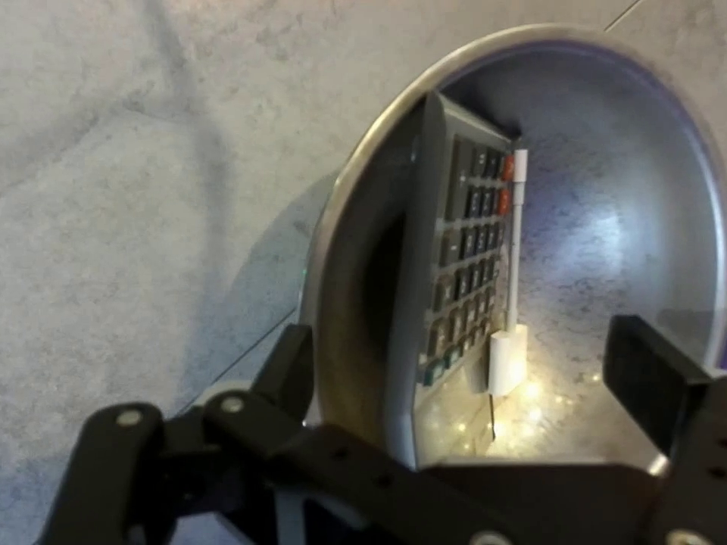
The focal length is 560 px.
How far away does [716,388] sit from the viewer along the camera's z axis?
0.118m

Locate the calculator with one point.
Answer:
(462,257)

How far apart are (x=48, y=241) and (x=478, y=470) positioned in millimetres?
167

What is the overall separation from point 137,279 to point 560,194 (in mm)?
180

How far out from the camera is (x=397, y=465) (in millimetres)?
88

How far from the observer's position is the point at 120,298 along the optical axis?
0.672ft

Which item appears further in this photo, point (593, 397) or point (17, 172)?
point (593, 397)

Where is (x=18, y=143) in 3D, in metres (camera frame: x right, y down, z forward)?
(-0.115, -0.043, 0.183)

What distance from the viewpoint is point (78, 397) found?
203mm

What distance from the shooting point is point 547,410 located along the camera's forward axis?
269 millimetres

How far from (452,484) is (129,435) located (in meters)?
0.058

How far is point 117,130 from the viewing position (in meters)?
0.196

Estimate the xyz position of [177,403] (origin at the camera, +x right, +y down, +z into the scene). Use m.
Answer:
(-0.074, 0.052, 0.220)

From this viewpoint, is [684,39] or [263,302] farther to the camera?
[684,39]

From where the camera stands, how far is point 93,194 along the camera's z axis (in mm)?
195

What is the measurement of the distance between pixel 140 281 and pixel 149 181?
0.123 feet

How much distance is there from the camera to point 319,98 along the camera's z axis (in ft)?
0.749

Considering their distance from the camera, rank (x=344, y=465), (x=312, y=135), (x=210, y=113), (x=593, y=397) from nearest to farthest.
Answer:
(x=344, y=465) → (x=210, y=113) → (x=312, y=135) → (x=593, y=397)
